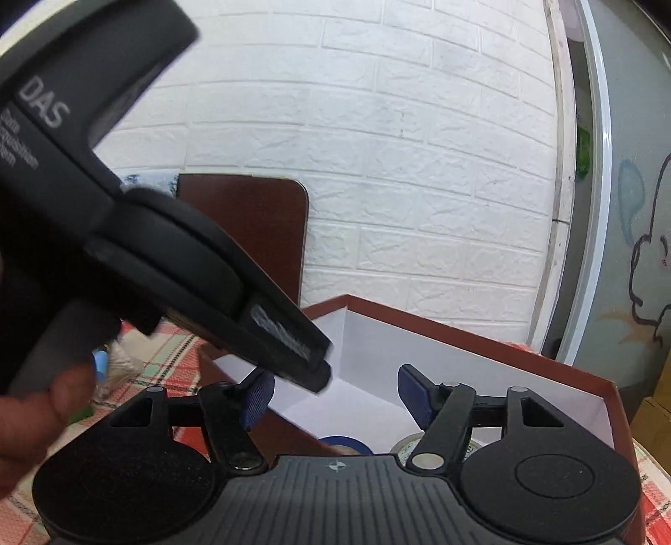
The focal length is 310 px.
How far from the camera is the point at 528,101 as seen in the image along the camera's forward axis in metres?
0.416

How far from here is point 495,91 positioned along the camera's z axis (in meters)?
0.407

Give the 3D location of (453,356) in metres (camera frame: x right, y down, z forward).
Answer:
(0.091, 0.049, 0.236)

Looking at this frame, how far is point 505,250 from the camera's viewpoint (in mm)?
481

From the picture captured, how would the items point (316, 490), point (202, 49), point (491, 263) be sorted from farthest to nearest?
1. point (491, 263)
2. point (202, 49)
3. point (316, 490)

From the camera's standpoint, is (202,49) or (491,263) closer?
(202,49)

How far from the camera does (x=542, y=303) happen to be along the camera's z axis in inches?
20.27

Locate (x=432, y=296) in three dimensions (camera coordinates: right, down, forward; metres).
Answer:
(0.147, 0.002, 0.483)

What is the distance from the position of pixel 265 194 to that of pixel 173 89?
241 millimetres

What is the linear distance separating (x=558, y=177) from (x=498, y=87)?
20.7 centimetres

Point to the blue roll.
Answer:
(344, 442)

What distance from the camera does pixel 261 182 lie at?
0.389 m

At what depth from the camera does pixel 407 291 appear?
47.5 cm

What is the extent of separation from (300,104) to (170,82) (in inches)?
8.48

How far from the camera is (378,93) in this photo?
15.41 inches

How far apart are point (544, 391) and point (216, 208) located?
1.397ft

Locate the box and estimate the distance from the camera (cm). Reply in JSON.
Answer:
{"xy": [460, 335], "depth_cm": 23.3}

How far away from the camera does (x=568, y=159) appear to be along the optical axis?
43.9cm

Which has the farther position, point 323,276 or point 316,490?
point 323,276
